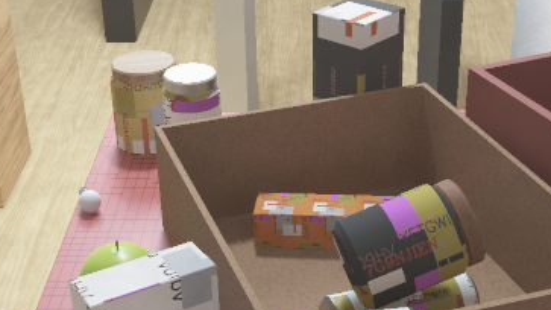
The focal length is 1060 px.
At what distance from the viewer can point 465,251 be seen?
862mm

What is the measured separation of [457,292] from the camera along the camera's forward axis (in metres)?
0.926

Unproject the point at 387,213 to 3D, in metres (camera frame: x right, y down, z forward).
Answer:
(0.091, 0.048, 0.866)

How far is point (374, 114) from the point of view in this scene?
45.34 inches

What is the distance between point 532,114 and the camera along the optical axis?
0.976 meters

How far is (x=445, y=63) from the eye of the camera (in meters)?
2.694

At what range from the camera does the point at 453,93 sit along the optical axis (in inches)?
107.48

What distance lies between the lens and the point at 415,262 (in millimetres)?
852

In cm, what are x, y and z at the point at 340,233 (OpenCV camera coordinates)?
(5.3, 6.4, 86.7)

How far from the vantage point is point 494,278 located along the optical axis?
1.029 m
